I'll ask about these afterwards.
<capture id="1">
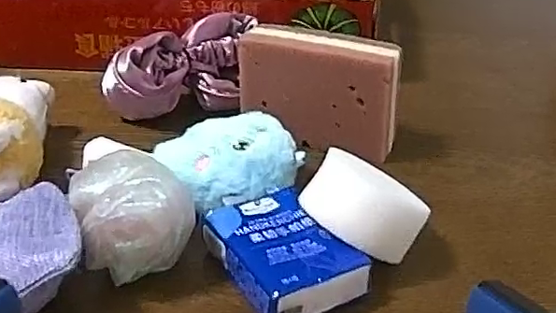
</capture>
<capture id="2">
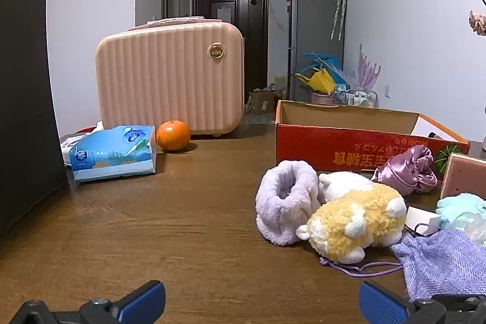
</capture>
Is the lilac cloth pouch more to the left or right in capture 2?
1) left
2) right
2
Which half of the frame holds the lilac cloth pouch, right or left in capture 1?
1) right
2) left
2
